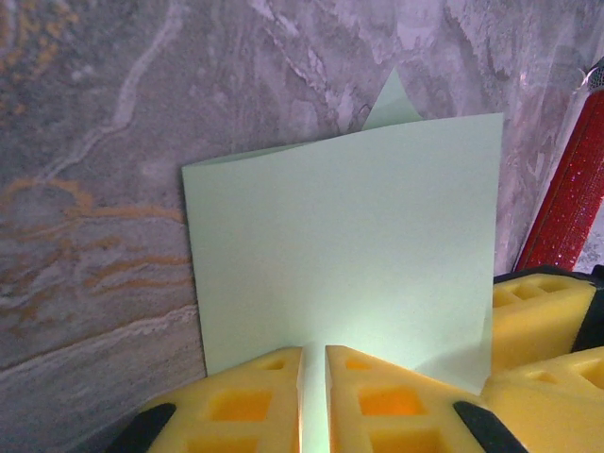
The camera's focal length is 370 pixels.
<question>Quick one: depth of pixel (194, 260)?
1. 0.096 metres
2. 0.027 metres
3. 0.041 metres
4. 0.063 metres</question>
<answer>4</answer>
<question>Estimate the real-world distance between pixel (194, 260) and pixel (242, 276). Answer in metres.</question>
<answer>0.011 metres</answer>
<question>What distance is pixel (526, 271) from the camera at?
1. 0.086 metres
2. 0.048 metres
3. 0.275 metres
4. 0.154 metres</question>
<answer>4</answer>
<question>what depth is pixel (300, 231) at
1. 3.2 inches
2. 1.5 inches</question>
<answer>1</answer>
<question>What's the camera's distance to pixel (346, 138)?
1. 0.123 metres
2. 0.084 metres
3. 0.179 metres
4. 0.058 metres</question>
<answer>2</answer>
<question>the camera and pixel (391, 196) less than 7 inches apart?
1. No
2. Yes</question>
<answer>2</answer>
